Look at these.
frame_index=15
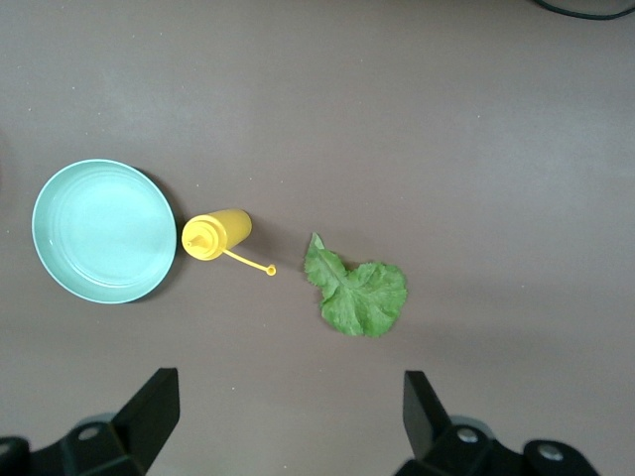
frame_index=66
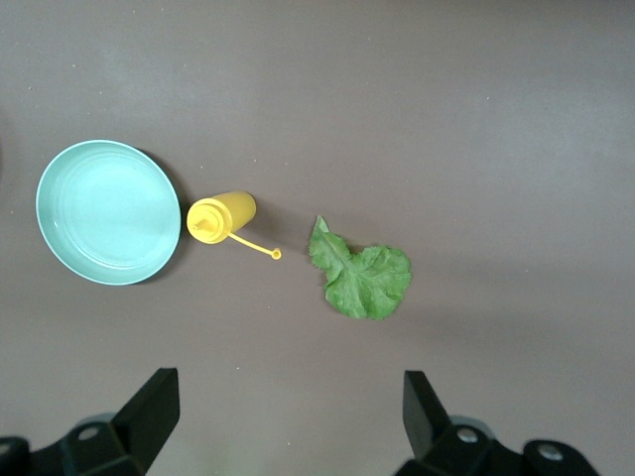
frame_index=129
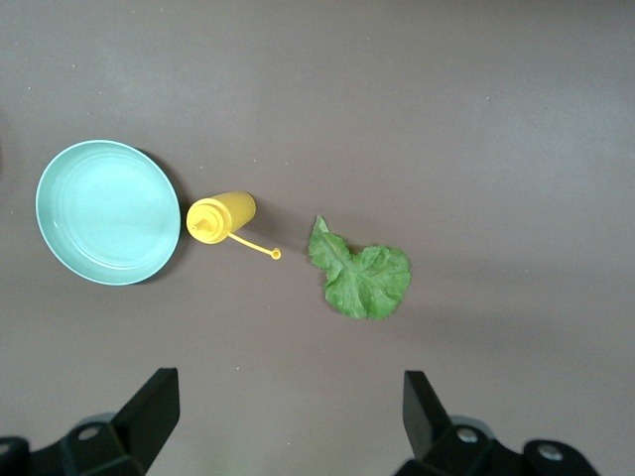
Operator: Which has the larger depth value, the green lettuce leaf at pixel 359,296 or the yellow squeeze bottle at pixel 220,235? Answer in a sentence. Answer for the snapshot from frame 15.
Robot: The green lettuce leaf is farther.
